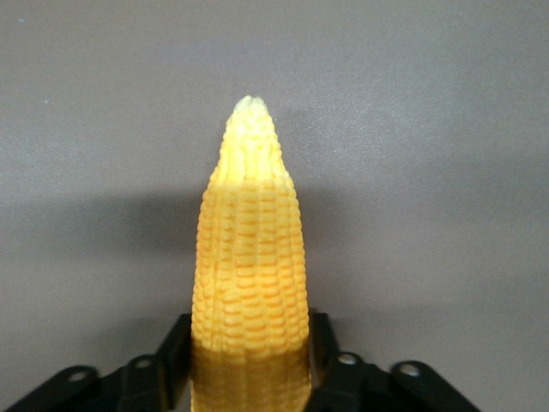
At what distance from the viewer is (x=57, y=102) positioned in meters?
0.145

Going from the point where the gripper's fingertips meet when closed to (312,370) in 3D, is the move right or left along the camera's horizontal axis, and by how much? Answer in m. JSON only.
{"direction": "right", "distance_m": 0.027}

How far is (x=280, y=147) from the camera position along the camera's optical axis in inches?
5.71

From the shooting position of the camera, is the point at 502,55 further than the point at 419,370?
Yes

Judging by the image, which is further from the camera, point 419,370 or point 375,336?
point 375,336

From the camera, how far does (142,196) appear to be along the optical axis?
148 millimetres

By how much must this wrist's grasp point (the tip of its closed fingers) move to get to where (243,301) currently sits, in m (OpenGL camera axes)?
(-0.001, 0.026, 0.043)

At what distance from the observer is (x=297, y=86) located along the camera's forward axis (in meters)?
0.142

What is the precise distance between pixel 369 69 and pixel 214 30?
2.67 inches

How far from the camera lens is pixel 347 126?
144 mm

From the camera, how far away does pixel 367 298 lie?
0.496 ft

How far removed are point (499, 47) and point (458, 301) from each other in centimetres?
11.2

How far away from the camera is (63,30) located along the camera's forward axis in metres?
0.142

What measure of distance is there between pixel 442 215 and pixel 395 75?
64mm

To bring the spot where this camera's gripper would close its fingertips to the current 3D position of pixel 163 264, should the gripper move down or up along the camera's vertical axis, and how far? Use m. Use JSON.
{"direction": "up", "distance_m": 0.034}

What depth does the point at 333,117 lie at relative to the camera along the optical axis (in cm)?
14.3

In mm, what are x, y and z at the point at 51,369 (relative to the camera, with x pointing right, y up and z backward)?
(-108, -78, -158)

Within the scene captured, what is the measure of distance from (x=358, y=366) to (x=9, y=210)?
16.3 centimetres

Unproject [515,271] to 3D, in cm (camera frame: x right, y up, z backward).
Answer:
(10.8, -2.9, -14.9)

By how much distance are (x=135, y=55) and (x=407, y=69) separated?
117 millimetres

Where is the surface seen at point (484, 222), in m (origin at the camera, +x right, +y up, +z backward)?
(0.093, -0.007, -0.147)

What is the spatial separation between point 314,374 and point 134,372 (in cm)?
7.8

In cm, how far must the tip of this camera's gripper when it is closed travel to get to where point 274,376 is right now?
4.4

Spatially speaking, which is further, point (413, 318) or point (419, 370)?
point (413, 318)

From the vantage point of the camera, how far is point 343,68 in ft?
0.463
